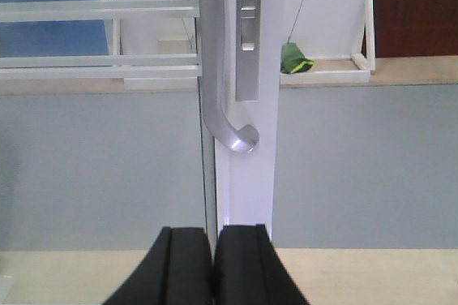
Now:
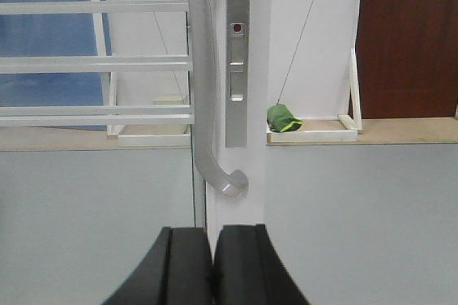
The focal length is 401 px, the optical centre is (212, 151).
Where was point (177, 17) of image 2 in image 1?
out of view
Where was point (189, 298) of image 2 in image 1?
on the gripper
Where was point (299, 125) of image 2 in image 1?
[310, 65]
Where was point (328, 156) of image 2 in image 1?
[339, 97]
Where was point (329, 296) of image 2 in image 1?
[334, 236]
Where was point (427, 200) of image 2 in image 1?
[437, 143]
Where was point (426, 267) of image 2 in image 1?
[432, 209]
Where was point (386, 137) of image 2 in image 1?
[399, 77]
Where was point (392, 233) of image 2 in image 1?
[400, 175]
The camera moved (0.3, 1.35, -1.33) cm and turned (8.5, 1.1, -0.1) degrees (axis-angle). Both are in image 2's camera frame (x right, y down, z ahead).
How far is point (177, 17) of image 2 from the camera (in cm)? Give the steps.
Same point in image 1: out of view, so can't triangulate
Depth by eye ≈ 46.1 cm
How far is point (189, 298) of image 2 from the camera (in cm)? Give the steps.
Same point in image 1: it moves with the camera, so can't triangulate
Depth by eye ≈ 8.3 cm
